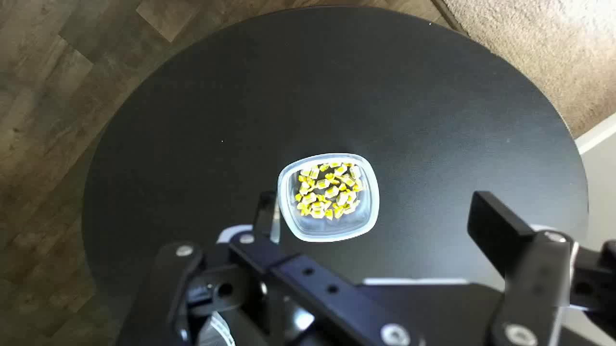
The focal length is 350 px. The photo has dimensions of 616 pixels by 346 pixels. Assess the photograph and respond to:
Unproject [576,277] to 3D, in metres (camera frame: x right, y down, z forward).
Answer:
(0.082, 0.032, 0.109)

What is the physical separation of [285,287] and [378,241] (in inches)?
26.14

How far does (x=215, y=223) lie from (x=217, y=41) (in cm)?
35.0

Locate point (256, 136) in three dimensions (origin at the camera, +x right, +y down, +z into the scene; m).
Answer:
(-0.097, -0.069, 0.644)

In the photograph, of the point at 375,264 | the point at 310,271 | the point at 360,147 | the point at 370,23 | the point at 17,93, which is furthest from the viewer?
the point at 17,93

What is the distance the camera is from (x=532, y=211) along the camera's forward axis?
0.69 metres

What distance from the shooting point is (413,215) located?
700mm

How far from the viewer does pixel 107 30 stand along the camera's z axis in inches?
49.09

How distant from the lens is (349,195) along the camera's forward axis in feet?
2.18

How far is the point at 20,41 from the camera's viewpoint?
1267 millimetres

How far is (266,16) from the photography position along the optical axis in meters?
0.57

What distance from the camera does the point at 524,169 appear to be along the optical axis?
65.6cm

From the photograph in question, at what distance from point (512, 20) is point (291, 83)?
0.99 metres

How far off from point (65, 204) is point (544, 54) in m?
1.98

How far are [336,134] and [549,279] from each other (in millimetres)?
558

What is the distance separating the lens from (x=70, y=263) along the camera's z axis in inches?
65.38

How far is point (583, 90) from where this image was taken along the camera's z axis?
1.27m

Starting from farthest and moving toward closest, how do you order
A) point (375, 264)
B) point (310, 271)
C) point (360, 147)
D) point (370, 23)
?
1. point (375, 264)
2. point (360, 147)
3. point (370, 23)
4. point (310, 271)

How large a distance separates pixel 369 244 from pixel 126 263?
526 millimetres

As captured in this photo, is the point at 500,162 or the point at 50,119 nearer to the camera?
the point at 500,162

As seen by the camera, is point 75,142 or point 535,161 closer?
point 535,161

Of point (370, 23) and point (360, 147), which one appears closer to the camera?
point (370, 23)

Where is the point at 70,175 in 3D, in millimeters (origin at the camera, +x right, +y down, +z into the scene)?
(-999, 4, 1479)
